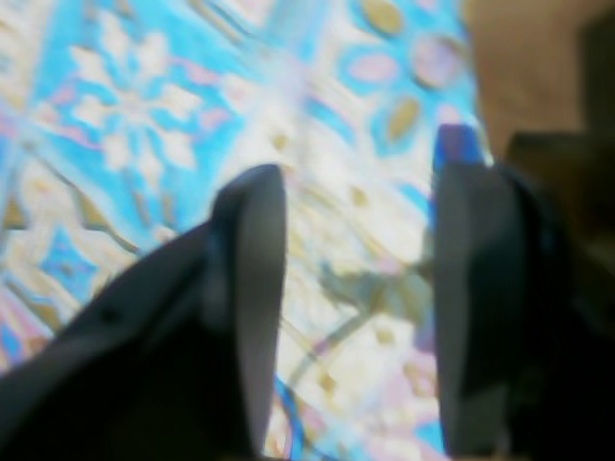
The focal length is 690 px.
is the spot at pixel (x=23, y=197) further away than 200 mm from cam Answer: yes
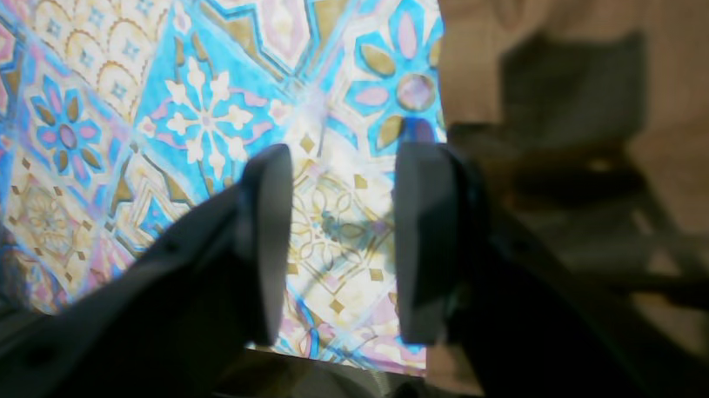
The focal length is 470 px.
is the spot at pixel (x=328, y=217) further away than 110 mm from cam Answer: yes
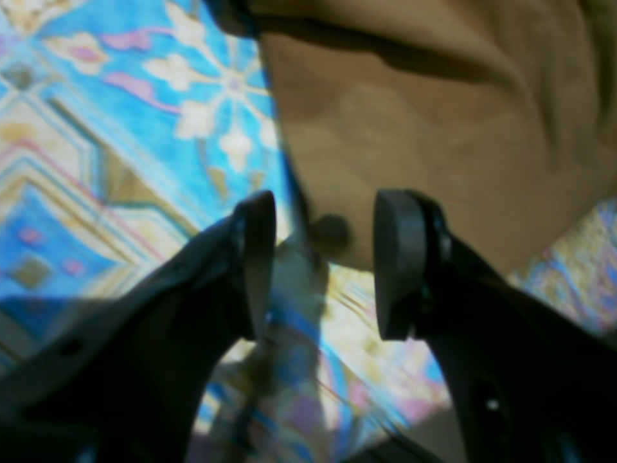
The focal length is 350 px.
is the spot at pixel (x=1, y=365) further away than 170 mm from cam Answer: no
